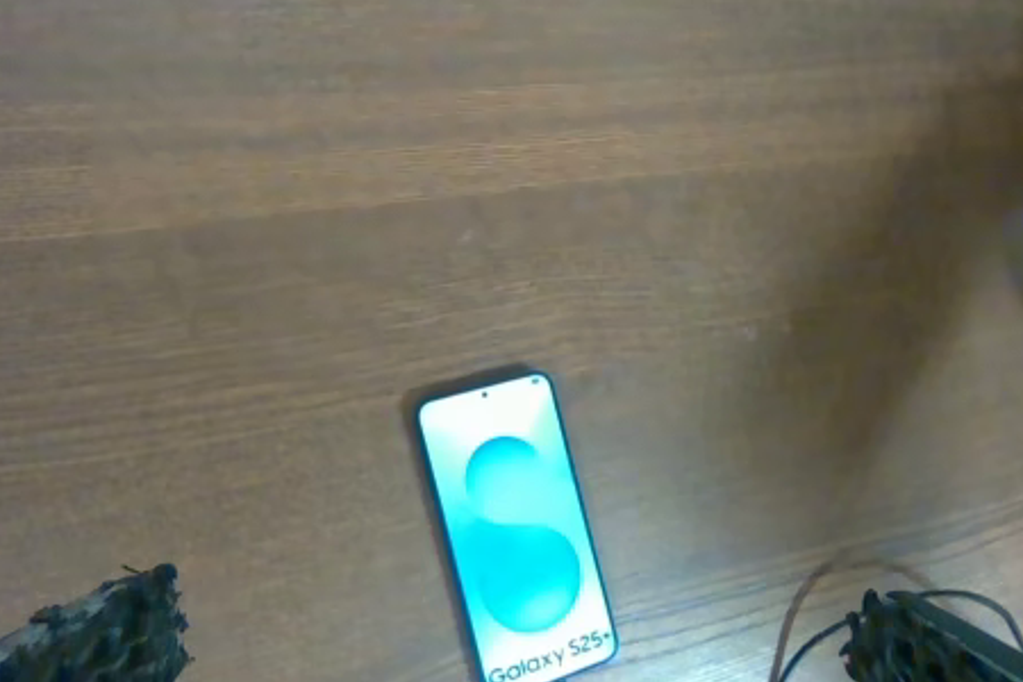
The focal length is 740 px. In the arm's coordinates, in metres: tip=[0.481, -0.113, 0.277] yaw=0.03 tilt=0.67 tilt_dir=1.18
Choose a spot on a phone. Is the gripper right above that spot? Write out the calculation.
Phone: at (496, 451)
Spot straight below the gripper: (347, 515)
Offset right in the picture ≈ 0.074 m
Offset up in the picture ≈ 0.033 m
Picture right, in the arm's axes = (cos(yaw), sin(yaw)) = (cos(0.03), sin(0.03)) = (1.000, 0.030)
Picture up, in the arm's axes = (-sin(yaw), cos(yaw)) = (-0.030, 1.000)
Move = offset right · picture right + offset up · picture up = 0.074 · (1.000, 0.030) + 0.033 · (-0.030, 1.000) = (0.073, 0.035) m
New position = tip + move = (0.481, -0.113) + (0.073, 0.035) = (0.554, -0.078) m
Length of the move = √(0.073² + 0.035²) = 0.081 m
Lined up (within 0.02 m)? 0.081 ≥ 0.02, so no
